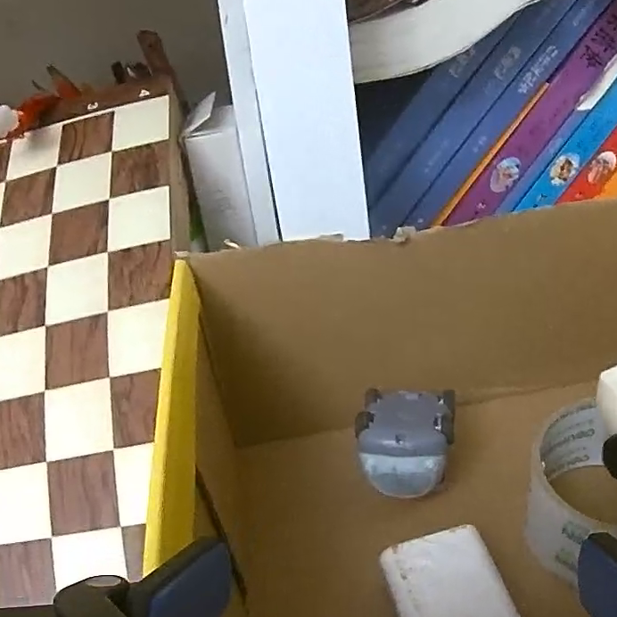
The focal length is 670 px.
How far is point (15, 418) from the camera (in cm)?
24.3
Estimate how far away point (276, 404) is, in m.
0.333
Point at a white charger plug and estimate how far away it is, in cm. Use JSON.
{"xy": [449, 599], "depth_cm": 24.3}
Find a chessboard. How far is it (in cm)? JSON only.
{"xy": [48, 341], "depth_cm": 25.6}
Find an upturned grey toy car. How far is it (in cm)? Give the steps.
Pixel: (405, 443)
Endpoints: (356, 443), (451, 446)
Apparent span = sqrt((451 - 356)^2 + (446 - 443)^2) = 95 px
True span ≈ 4.1 cm
Depth = focal length * true span / apparent span = 670 * 4.1 / 95 = 28.9 cm
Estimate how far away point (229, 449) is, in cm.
31.0
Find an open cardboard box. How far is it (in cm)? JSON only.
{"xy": [168, 412], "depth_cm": 20.0}
